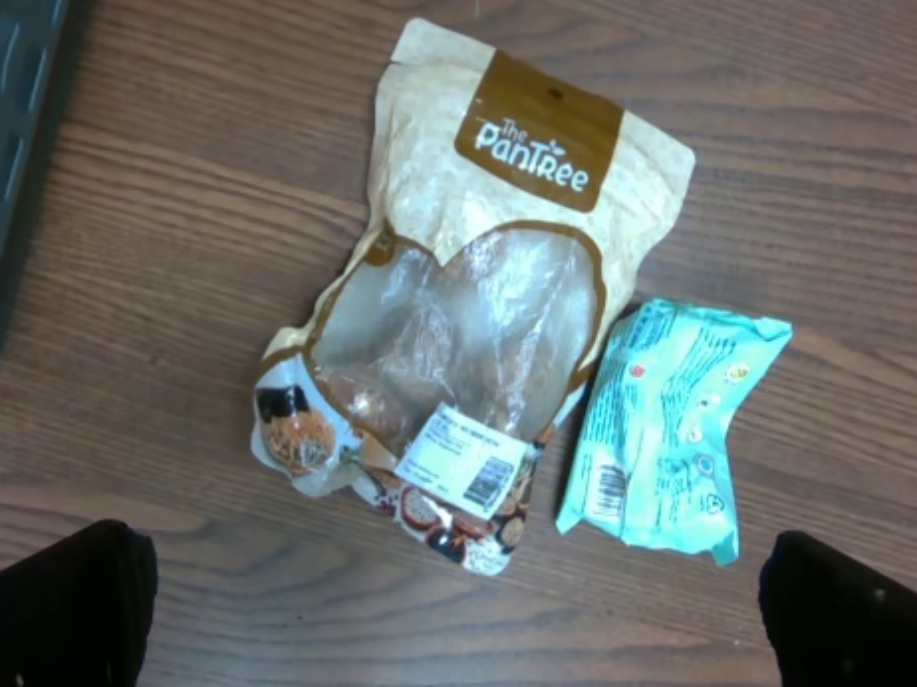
Nudge the teal packet at 691,356 a little leftward in the picture: are the beige snack pouch and the teal packet at 691,356 then further apart or closer together?
A: further apart B: closer together
B
Tap the teal packet at 691,356 on its left side, camera view. Does the teal packet at 691,356 end up farther or closer, relative to the beige snack pouch?
A: farther B: closer
A
